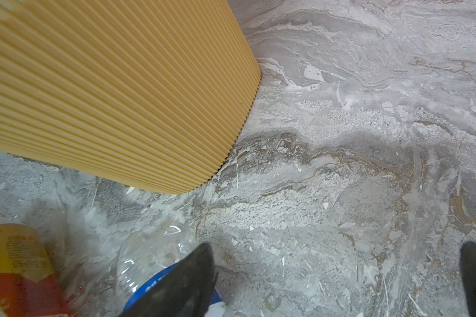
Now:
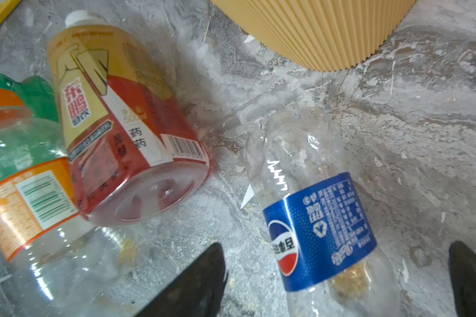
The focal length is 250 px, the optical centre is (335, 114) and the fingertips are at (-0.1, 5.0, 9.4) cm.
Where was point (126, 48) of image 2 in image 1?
[11, 241]
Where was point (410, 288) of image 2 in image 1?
out of view
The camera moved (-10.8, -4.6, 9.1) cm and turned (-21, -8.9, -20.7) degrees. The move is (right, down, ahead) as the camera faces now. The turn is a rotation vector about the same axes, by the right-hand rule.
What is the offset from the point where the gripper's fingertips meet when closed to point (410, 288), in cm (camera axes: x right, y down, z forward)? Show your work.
Match in image 1: out of view, so can't triangulate
Depth ≈ 16.2 cm
Right of the camera ≈ 4.9 cm
Down from the camera ≈ 10.6 cm
From the fingertips = (right, down, depth) - fingertips = (4.9, 10.6, 16.2) - (-0.1, 5.0, 9.4) = (5.0, 5.6, 6.8) cm
Between the fingers? no
